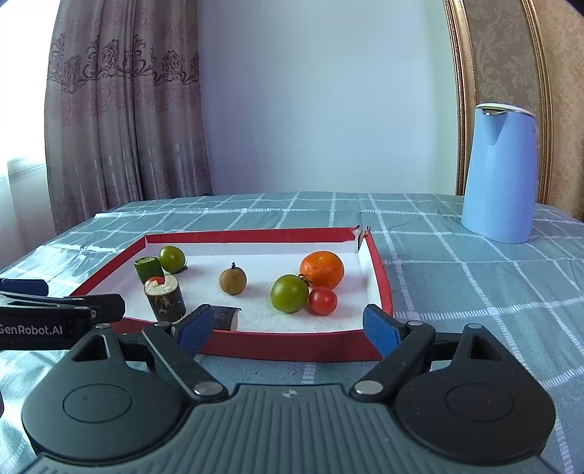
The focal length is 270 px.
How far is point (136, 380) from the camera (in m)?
0.053
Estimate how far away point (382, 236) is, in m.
0.404
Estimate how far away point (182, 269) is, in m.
0.334
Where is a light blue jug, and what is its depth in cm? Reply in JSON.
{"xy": [502, 181], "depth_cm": 33.8}
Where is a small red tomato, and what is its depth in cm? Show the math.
Location: (323, 300)
Edge pixels: (309, 294), (335, 307)
Apparent size = √((335 − 309)² + (307 − 294)²) = 29 px
Actual size ≈ 2.6 cm
Depth = focal length × actual size / apparent size = 270 × 2.6 / 29 = 24.2 cm
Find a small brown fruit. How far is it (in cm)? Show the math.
Location: (232, 279)
Edge pixels: (224, 270), (242, 291)
Apparent size = √((242 − 224)² + (291 − 270)²) = 28 px
Actual size ≈ 2.9 cm
Depth = focal length × actual size / apparent size = 270 × 2.9 / 28 = 28.0 cm
